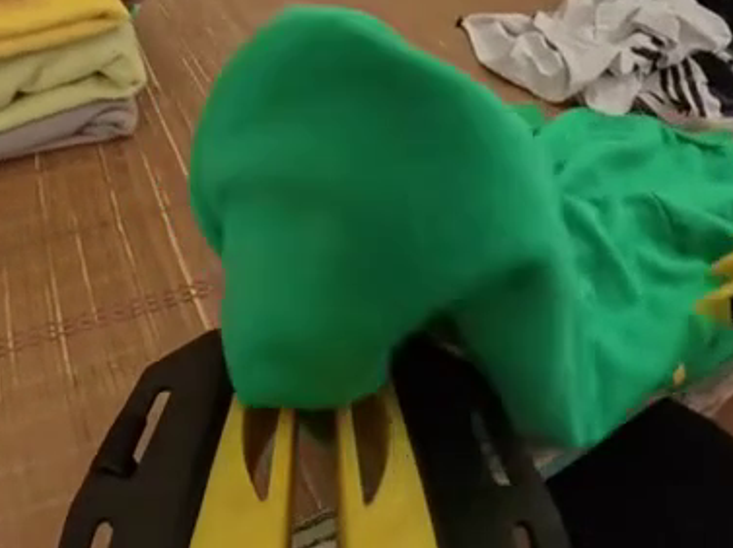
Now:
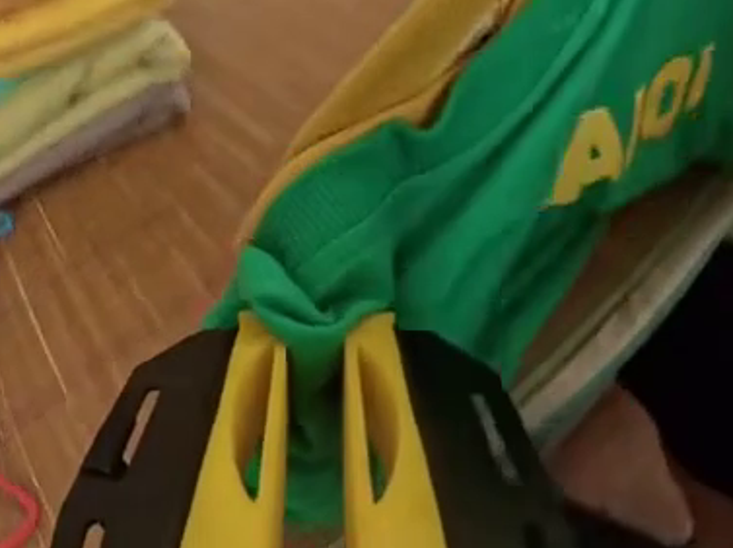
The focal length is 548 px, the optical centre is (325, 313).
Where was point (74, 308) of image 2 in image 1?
out of view
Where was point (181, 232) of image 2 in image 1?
[67, 259]
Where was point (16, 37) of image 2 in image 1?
out of view
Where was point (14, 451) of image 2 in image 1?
out of view
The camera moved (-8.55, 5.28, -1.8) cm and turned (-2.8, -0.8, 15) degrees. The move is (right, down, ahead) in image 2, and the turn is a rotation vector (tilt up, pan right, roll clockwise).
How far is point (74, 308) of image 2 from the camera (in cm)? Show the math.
Match in image 1: out of view, so can't triangulate
Depth ≈ 37.0 cm
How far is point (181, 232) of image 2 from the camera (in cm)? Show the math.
Match in image 1: (67, 259)
Lens distortion: too large to triangulate
Depth ≈ 40.4 cm
